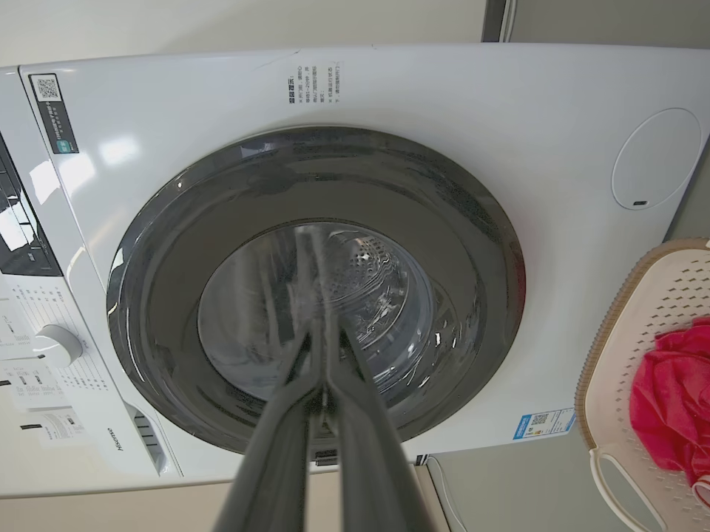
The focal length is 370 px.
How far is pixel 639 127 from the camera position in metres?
0.39

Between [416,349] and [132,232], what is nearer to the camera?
[132,232]

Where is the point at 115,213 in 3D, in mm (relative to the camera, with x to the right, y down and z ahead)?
(-241, -52, 340)

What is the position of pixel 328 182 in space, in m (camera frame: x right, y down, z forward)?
(-0.024, -0.074, 0.326)

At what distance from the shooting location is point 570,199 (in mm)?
414

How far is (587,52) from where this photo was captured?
13.59 inches

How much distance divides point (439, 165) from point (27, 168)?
0.39 metres

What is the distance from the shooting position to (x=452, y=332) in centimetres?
45.5

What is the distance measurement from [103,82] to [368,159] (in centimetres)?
23.7

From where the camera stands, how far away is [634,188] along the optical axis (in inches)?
16.54

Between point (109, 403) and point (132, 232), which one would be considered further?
point (109, 403)

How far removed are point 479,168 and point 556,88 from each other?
0.10 metres

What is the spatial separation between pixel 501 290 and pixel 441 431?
0.995 ft

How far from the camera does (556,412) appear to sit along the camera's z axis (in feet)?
1.97

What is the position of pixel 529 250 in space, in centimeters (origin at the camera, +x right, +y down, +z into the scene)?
(20.1, -1.8, 43.4)

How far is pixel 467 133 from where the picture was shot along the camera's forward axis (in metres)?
0.36

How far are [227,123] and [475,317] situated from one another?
1.105 feet

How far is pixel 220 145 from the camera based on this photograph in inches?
12.66

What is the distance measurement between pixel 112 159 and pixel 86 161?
0.02 meters

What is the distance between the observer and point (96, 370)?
0.45m

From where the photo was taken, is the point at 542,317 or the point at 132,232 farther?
the point at 542,317
